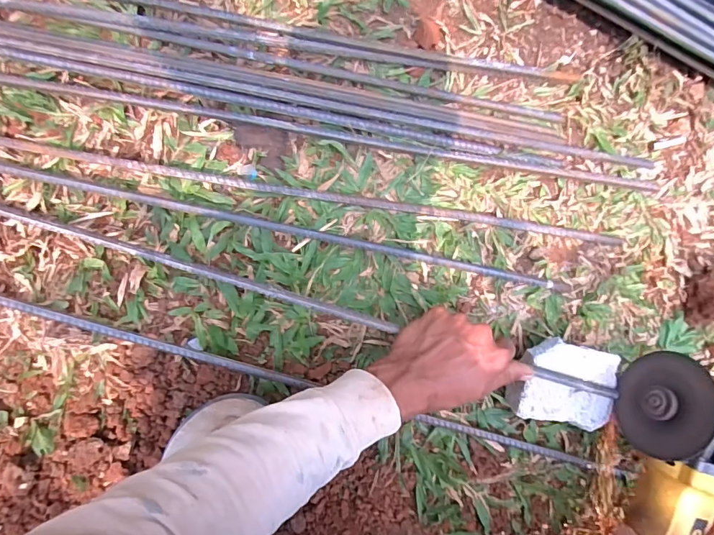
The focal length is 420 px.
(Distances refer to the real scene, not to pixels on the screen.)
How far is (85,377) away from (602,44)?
66.9 cm

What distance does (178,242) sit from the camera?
420 mm

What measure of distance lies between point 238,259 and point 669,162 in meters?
0.503

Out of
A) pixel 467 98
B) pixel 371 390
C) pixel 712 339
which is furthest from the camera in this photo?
pixel 712 339

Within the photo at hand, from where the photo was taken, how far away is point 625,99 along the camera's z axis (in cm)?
49.6

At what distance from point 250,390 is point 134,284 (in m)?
0.159

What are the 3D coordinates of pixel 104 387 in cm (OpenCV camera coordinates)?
(-25.7, 12.2, 40.9)

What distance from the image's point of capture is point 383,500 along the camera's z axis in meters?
0.452

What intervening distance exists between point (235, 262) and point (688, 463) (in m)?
0.447

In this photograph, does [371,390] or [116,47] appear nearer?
[371,390]

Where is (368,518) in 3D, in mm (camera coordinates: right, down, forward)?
(11, 267, 448)

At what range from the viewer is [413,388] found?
1.167 feet

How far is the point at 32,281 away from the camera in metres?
0.382

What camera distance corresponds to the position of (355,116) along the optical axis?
0.447 metres

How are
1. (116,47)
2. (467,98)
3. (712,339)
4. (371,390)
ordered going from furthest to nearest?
(712,339) > (467,98) > (116,47) > (371,390)

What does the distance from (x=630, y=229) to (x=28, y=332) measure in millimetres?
651

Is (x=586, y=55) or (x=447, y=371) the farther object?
(x=586, y=55)

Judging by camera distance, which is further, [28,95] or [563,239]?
[563,239]

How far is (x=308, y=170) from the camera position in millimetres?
450

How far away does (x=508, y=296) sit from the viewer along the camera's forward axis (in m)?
0.480

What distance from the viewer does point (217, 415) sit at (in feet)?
1.348

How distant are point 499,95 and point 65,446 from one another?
58.7 centimetres

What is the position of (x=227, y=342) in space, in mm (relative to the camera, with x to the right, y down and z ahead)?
(-135, 77, 424)
